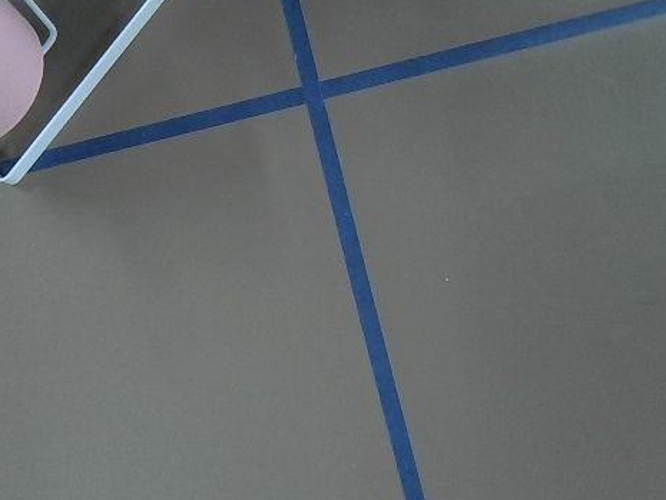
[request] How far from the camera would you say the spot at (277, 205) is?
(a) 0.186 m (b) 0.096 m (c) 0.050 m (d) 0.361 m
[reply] (d) 0.361 m
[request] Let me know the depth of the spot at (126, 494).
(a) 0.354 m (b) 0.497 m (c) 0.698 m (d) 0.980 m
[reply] (a) 0.354 m
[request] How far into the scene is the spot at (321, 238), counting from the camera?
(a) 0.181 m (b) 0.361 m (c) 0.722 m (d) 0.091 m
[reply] (b) 0.361 m
